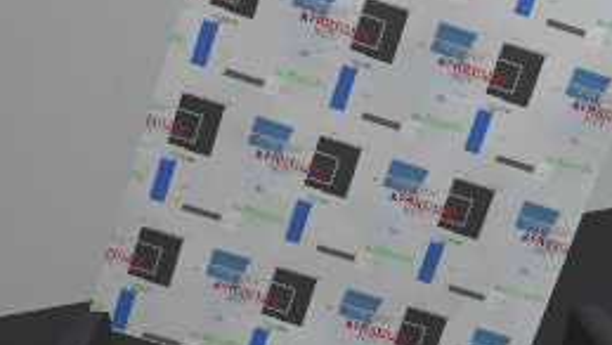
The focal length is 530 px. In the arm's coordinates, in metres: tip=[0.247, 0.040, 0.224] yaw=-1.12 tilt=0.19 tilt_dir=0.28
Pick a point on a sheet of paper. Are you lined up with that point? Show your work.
Sheet of paper: pixel (395, 69)
Going straight down, the gripper lands at: (303, 188)
Gap right in the image ~ 0.043 m
Gap up in the image ~ 0.055 m
Image right, in the arm's axes = (cos(yaw), sin(yaw)) = (cos(-1.12), sin(-1.12)) = (0.436, -0.900)
Image up, in the arm's axes = (-sin(yaw), cos(yaw)) = (0.900, 0.436)
Move = gap right * image right + gap up * image up = 0.043 * (0.436, -0.900) + 0.055 * (0.900, 0.436) = (0.068, -0.015) m
Target = tip + move = (0.247, 0.040) + (0.068, -0.015) = (0.315, 0.025) m
Distance to move = sqrt(0.068**2 + (-0.015)**2) = 0.070 m
Lined up (within 0.02 m)? 0.070 >= 0.02, so no
